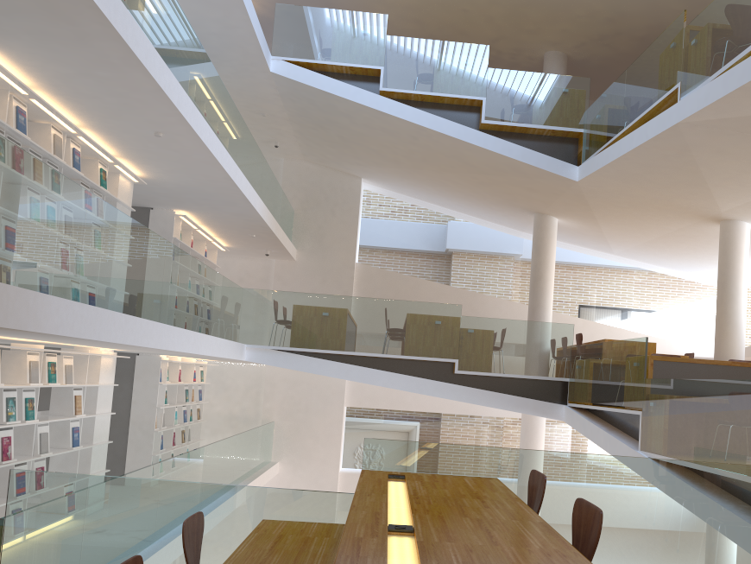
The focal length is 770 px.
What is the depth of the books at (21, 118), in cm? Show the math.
Endpoints: (20, 107), (21, 132)
Actual size ≈ 20.7 cm
Size in pixels = √((21 - 20)² + (132 - 107)²) = 25 px
Depth = focal length × actual size / size in pixels = 770 × 20.7 / 25 = 637.6 cm
